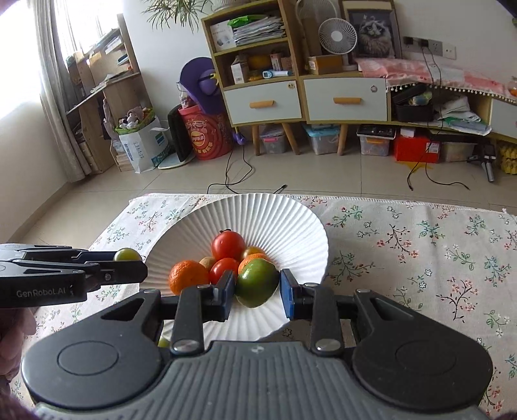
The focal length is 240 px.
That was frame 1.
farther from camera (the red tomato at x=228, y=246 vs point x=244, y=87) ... point x=244, y=87
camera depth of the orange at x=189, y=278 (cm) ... 21.7
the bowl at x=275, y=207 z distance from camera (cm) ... 29.1
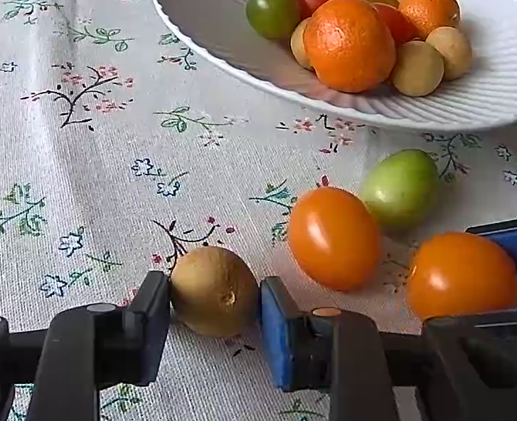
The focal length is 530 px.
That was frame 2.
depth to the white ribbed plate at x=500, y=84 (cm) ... 22.5
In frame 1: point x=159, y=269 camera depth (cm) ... 26.0
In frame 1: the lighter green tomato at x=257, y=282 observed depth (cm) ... 13.3
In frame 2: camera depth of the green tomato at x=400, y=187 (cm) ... 18.7
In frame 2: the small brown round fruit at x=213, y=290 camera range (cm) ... 15.0
